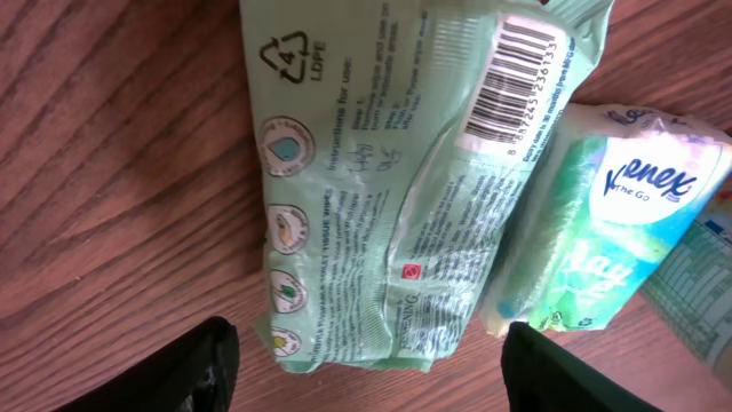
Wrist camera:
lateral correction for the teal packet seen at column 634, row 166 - Right.
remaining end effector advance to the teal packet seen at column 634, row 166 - 16 millimetres.
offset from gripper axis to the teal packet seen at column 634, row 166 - Right: 67 millimetres, up: 41 millimetres.
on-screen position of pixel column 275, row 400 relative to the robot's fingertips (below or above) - Below.
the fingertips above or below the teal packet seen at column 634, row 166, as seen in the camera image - Below.
